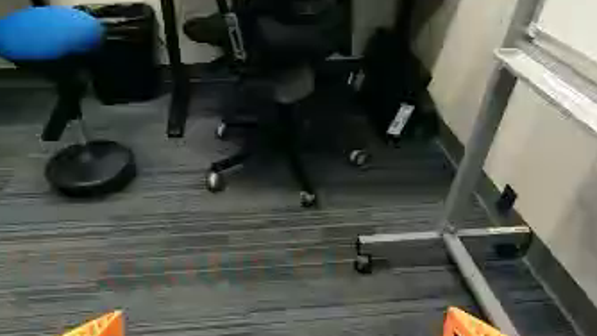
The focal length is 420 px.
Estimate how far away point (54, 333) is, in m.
1.14
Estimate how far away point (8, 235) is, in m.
1.42
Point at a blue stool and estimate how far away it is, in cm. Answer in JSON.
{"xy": [49, 40], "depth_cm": 120.2}
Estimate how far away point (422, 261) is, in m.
1.37
